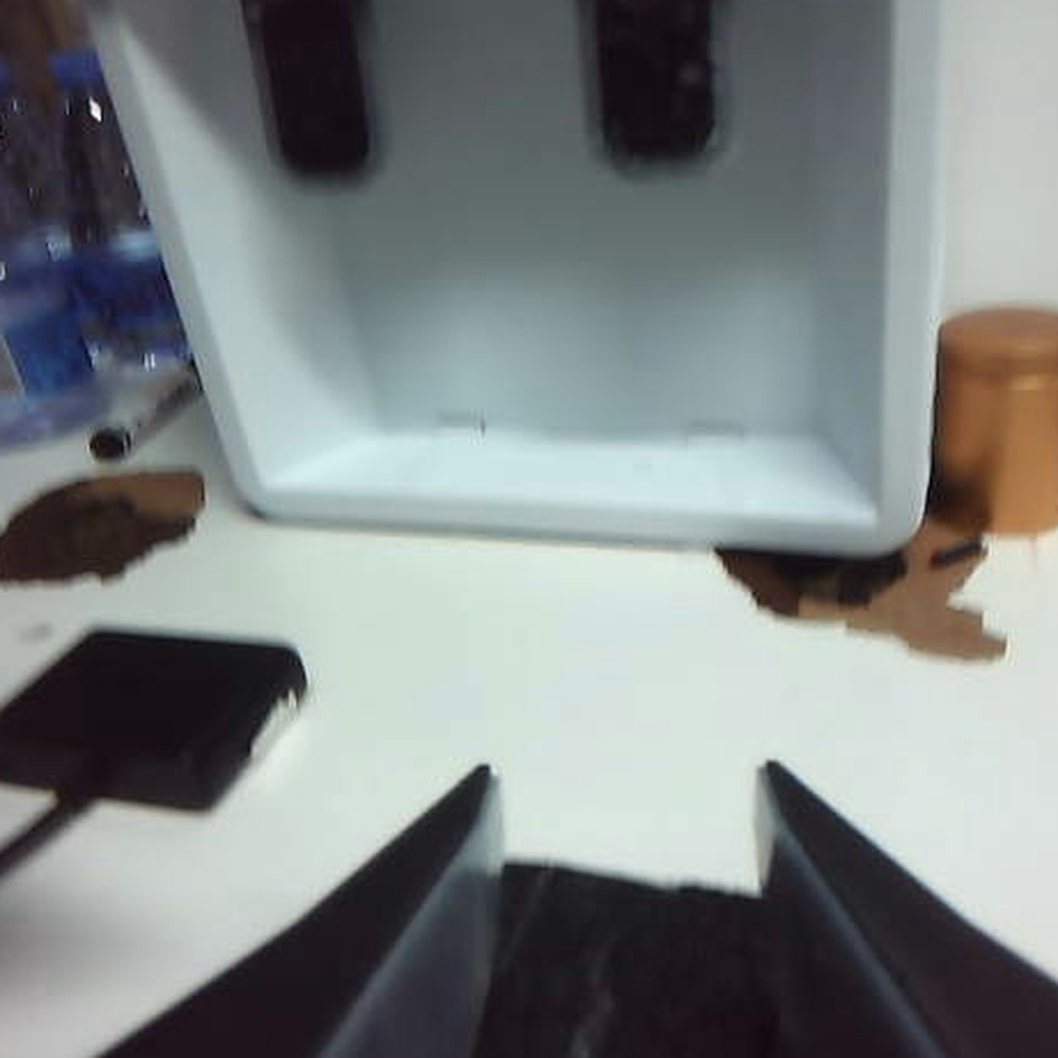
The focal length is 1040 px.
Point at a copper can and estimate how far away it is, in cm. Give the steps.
Location: (1008, 418)
Edge pixels: (1003, 536), (1018, 309)
Span in the image = √((1018 - 1003)² + (536 - 309)²) = 227 px
Real span ≈ 7.5 cm
Distance from the camera = focal length × real span / span in the image = 1040 × 7.5 / 227 = 34.4 cm
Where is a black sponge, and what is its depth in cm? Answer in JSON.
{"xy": [632, 967], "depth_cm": 18.2}
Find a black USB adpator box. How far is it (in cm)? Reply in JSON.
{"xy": [136, 714], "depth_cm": 27.3}
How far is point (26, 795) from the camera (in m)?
0.28
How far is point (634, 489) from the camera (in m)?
0.37
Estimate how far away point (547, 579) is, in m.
0.35
